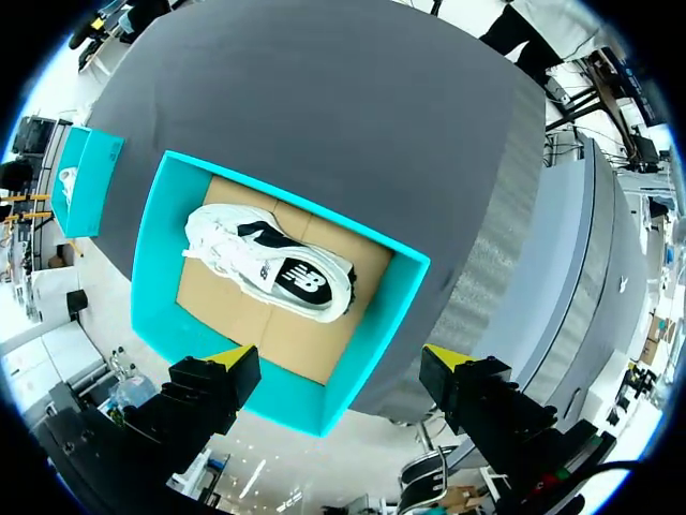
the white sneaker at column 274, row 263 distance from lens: 10.7 in
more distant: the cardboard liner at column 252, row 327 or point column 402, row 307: the cardboard liner at column 252, row 327
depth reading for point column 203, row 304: 15.0 in
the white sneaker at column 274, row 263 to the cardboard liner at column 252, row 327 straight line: 7.1 in
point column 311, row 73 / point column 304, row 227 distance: 12.3 in
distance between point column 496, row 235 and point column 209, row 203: 21.4 in
